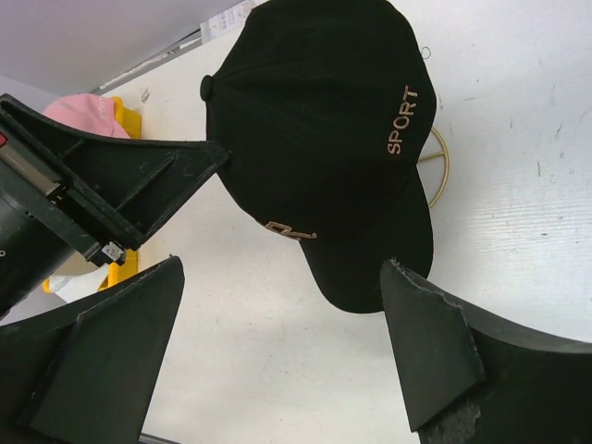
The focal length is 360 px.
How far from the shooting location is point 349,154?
23.5 centimetres

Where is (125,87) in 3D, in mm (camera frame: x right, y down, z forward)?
(-371, -304, 780)

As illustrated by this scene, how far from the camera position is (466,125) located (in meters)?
0.42

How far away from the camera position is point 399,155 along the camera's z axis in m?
0.25

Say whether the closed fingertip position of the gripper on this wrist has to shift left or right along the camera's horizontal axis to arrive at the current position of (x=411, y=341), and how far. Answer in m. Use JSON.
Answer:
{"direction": "right", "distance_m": 0.042}

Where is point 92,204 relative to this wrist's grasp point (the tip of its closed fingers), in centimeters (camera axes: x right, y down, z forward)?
(-10.3, -2.9, 4.4)

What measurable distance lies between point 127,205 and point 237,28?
21.33 inches

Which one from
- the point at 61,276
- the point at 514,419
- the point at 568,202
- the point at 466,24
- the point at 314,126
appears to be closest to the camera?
the point at 514,419

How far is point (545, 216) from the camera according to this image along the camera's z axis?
372 mm

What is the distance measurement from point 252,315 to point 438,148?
1.155 ft

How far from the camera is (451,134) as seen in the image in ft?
1.40

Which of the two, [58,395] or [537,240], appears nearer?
[58,395]

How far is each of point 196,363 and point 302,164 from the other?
485 millimetres

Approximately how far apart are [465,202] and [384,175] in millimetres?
212

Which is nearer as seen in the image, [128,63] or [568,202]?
[568,202]

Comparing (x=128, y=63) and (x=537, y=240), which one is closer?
(x=537, y=240)

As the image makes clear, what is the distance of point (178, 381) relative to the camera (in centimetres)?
62.1

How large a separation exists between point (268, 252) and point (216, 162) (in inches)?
12.58

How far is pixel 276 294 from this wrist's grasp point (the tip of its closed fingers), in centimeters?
39.4

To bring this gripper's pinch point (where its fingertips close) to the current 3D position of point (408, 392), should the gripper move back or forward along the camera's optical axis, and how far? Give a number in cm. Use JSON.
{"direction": "back", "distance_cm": 3.4}

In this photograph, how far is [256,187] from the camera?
251 mm

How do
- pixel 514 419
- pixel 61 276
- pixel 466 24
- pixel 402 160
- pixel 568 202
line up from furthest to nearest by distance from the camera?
pixel 61 276
pixel 466 24
pixel 568 202
pixel 402 160
pixel 514 419

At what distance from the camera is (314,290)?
0.50m

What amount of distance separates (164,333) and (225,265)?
46.6 centimetres

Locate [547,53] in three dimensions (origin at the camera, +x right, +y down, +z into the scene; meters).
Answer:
(0.269, -0.187, 0.384)

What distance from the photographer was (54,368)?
7.1 cm

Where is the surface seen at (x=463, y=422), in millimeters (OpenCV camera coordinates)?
(37, 43, 78)
